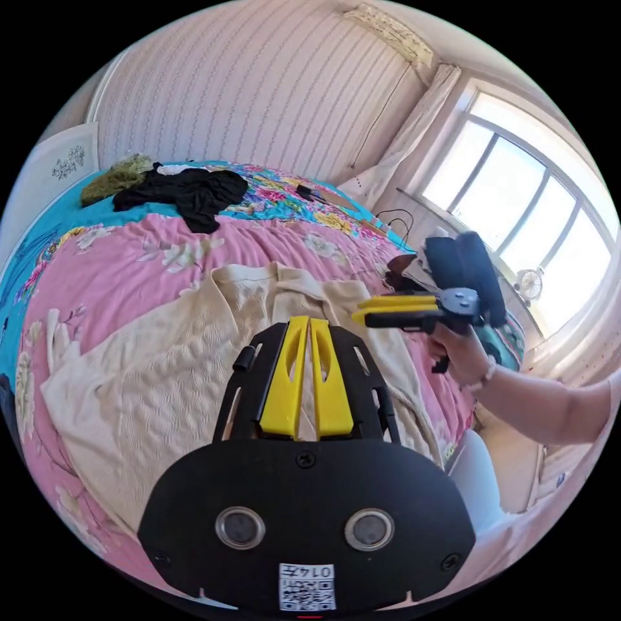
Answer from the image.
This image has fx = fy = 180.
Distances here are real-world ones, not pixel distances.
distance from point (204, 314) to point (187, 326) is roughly 4.0 cm
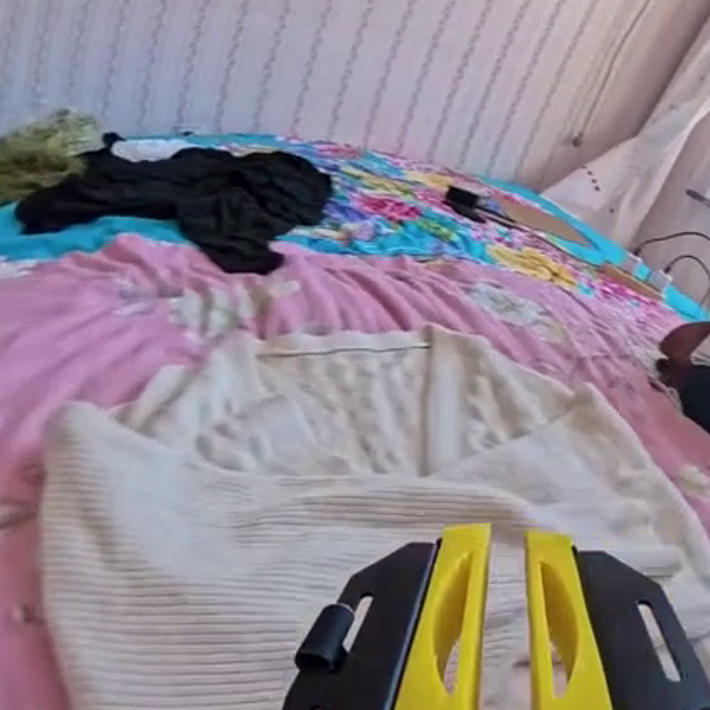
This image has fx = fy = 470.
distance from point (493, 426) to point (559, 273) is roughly 77.9 cm
